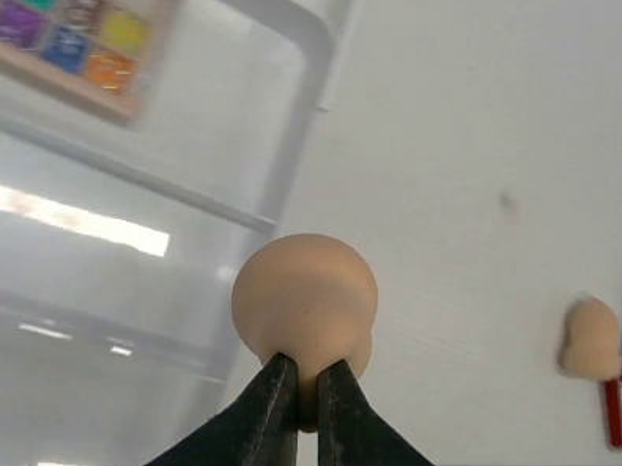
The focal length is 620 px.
Q: Under 200mm from the camera, the spot at x=118, y=211? Write 1 for yes and 0 for no.
A: 0
Q: farther from camera: the peach sponge at x=306, y=293 or the spot at x=510, y=279?
A: the spot at x=510, y=279
Q: I'd like to know which is nearer the camera: the spot at x=610, y=178 or the spot at x=79, y=258.
A: the spot at x=79, y=258
Q: depth of the spot at x=82, y=76
A: 275mm
Q: Please estimate how far the peach sponge at x=306, y=293 lies from the spot at x=79, y=258.
A: 177mm
Q: What's the as-the-crow-flies distance from the spot at x=510, y=279 to the spot at x=252, y=16?
A: 230mm
Q: Find the depth of the spot at x=583, y=384.
A: 435mm
Q: Using depth, how far is the spot at x=82, y=76 from the spot at x=118, y=211?
A: 62mm
